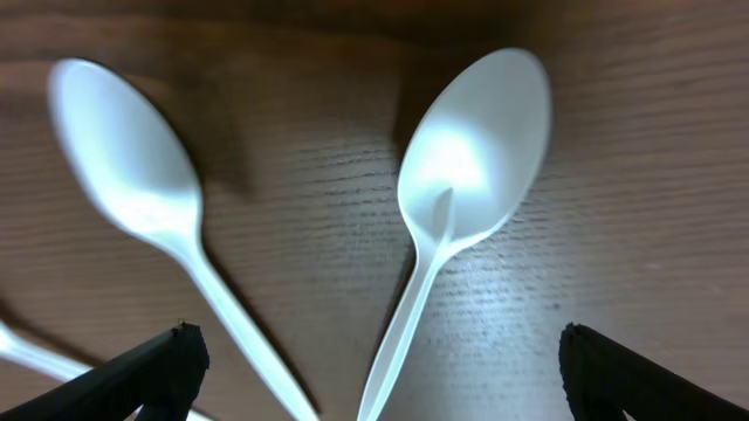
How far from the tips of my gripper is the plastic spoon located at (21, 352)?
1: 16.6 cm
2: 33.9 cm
1
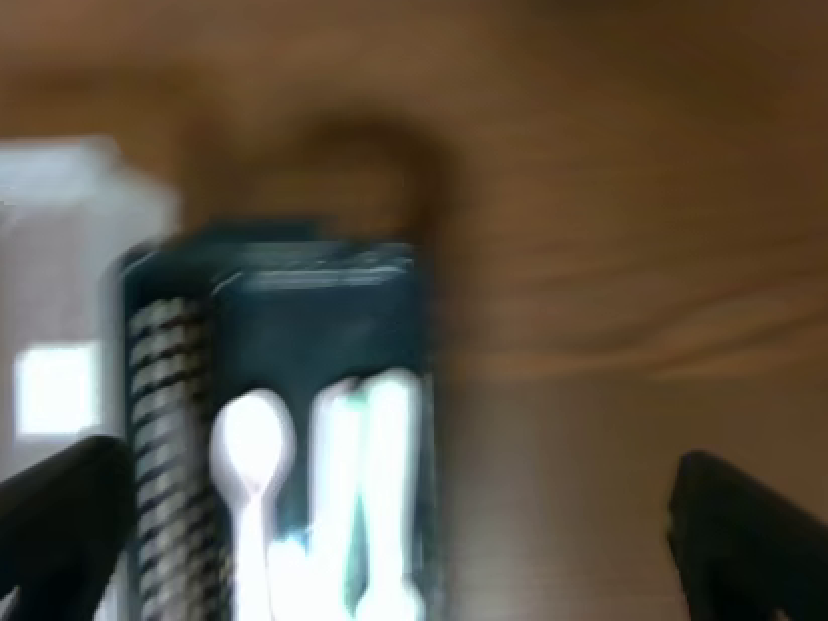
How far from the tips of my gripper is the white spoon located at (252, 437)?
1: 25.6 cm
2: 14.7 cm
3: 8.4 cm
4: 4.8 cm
1
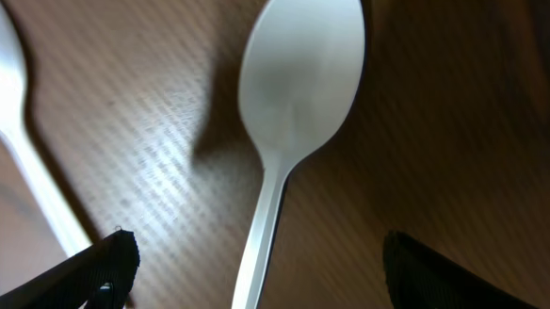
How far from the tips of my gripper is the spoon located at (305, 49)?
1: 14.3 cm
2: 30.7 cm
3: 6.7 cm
3
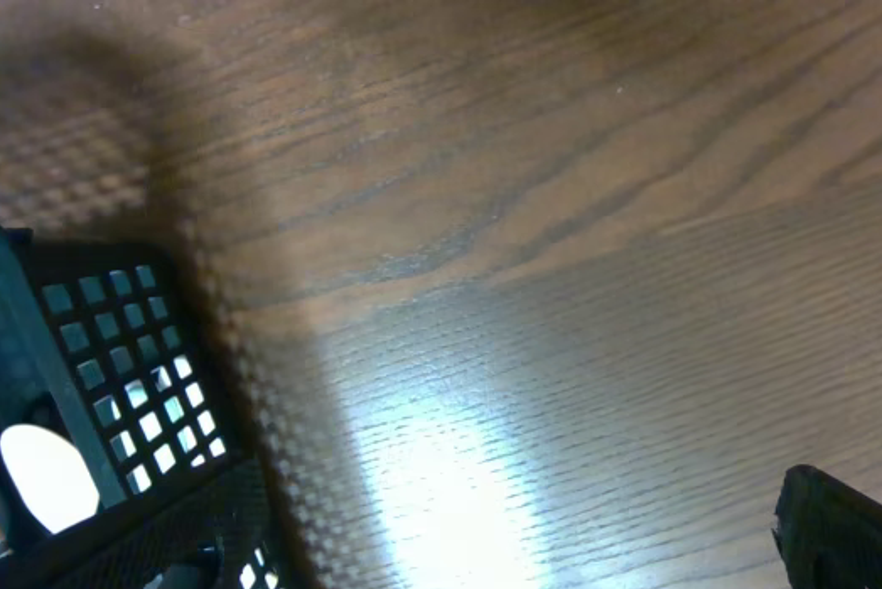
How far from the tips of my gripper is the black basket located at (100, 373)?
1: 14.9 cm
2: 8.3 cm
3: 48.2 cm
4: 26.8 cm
1
